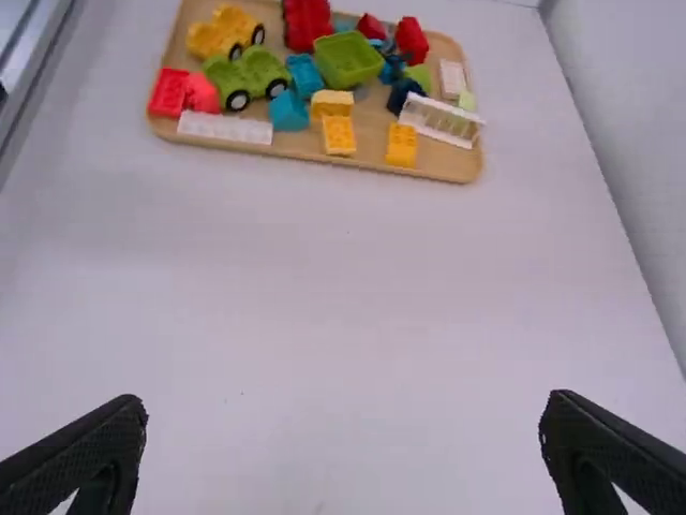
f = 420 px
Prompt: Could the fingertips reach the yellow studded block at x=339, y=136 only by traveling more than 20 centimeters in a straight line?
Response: yes

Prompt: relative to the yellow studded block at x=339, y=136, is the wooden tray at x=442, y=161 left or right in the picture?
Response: right

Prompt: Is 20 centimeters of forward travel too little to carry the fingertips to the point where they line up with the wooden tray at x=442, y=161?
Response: yes

